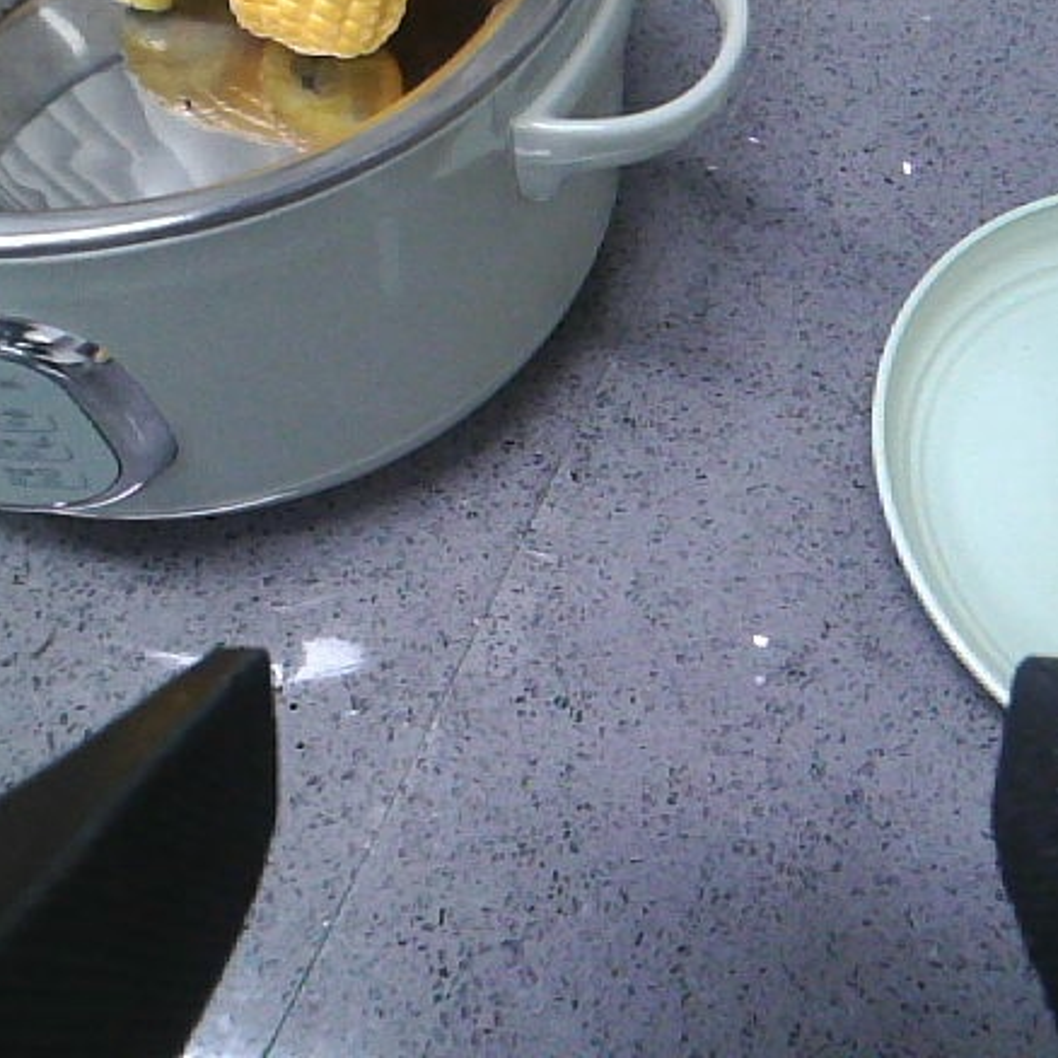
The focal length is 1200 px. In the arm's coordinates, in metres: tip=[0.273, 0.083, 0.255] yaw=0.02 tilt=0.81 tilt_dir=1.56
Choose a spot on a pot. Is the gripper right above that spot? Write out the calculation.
Pot: at (158, 310)
Going straight down, the gripper lands at: (603, 905)
Error right in the image ≈ -0.092 m
Error up in the image ≈ 0.098 m
Image right, in the arm's axes = (cos(yaw), sin(yaw)) = (cos(0.02), sin(0.02)) = (1.000, 0.020)
Image up, in the arm's axes = (-sin(yaw), cos(yaw)) = (-0.020, 1.000)
Move = error right × image right + error up × image up = -0.092 × (1.000, 0.020) + 0.098 × (-0.020, 1.000) = (-0.094, 0.096) m
Target = tip + move = (0.273, 0.083) + (-0.094, 0.096) = (0.179, 0.179) m
Length of the move = √((-0.094)² + 0.096²) = 0.134 m
Lined up (within 0.02 m)? 0.134 ≥ 0.02, so no
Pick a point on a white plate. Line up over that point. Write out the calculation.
White plate: at (1054, 351)
Going straight down, the gripper lands at: (603, 905)
Error right in the image ≈ 0.135 m
Error up in the image ≈ 0.162 m
Image right, in the arm's axes = (cos(yaw), sin(yaw)) = (cos(0.02), sin(0.02)) = (1.000, 0.020)
Image up, in the arm's axes = (-sin(yaw), cos(yaw)) = (-0.020, 1.000)
Move = error right × image right + error up × image up = 0.135 × (1.000, 0.020) + 0.162 × (-0.020, 1.000) = (0.132, 0.165) m
Target = tip + move = (0.273, 0.083) + (0.132, 0.165) = (0.405, 0.248) m
Length of the move = √(0.132² + 0.165²) = 0.211 m
Lined up before moving (within 0.02 m)? 0.211 ≥ 0.02, so no
